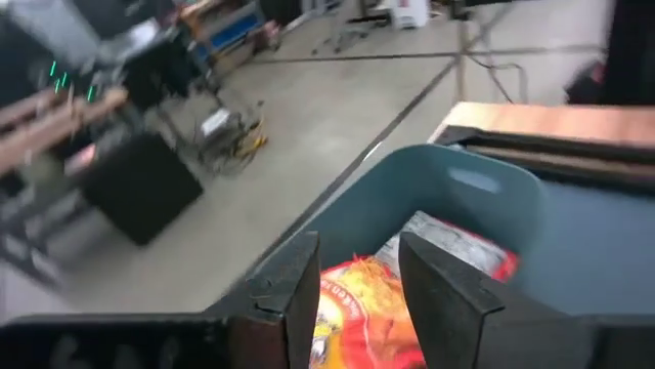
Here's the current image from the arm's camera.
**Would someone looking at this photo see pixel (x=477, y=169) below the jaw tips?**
No.

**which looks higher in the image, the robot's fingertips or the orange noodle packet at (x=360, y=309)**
The robot's fingertips.

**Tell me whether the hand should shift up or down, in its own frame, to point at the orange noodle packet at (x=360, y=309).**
Down.

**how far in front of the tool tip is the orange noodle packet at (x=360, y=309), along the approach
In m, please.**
Approximately 0.124 m.

